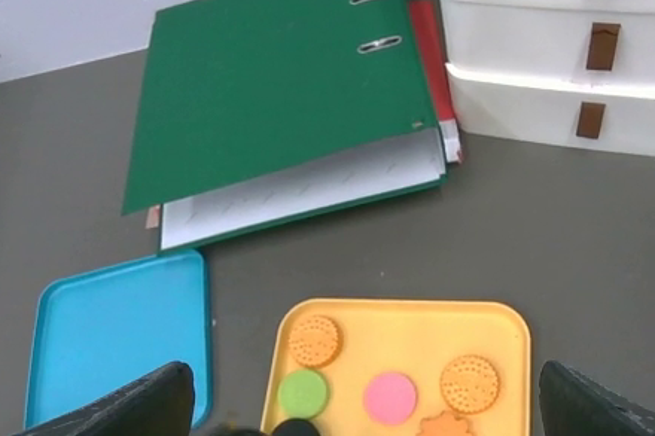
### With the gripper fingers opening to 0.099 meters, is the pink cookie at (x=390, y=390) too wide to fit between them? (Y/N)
N

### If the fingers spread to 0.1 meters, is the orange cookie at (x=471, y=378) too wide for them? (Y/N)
N

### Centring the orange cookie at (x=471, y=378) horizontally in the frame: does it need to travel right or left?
left

